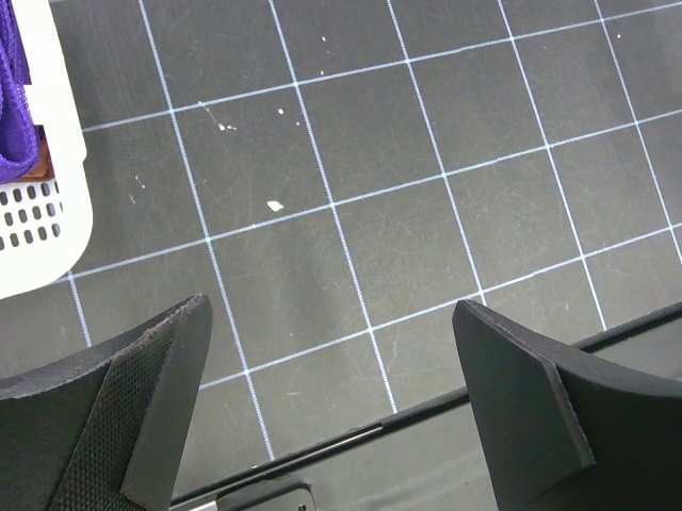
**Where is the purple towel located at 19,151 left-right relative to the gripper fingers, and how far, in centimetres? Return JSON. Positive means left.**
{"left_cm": 18.7}

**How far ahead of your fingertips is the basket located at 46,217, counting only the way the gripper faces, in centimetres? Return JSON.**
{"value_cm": 13.7}

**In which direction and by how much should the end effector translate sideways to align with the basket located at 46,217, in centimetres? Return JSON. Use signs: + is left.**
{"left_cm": 21.3}

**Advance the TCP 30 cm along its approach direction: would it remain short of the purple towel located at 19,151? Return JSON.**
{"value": false}

